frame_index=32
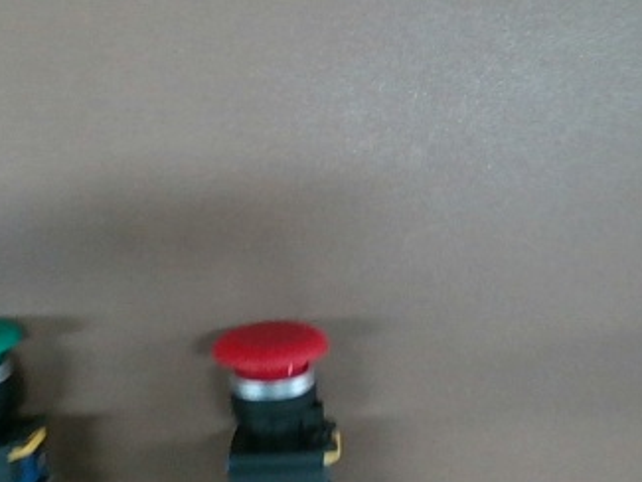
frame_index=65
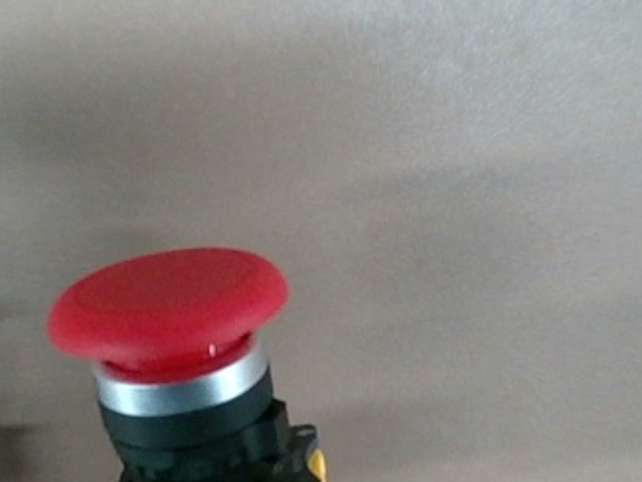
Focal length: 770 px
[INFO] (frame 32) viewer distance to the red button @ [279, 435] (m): 0.253
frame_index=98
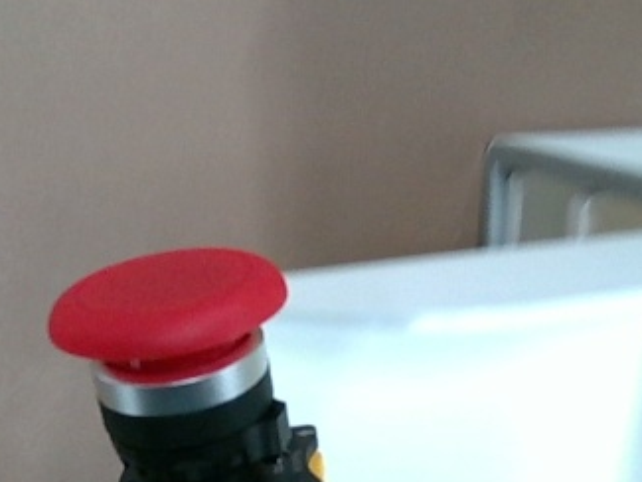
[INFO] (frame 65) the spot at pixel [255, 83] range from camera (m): 0.189
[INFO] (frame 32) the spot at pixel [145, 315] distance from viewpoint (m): 0.274
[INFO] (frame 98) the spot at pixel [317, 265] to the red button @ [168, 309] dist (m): 0.281
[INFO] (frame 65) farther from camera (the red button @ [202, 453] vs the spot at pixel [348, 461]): spot at pixel [348, 461]
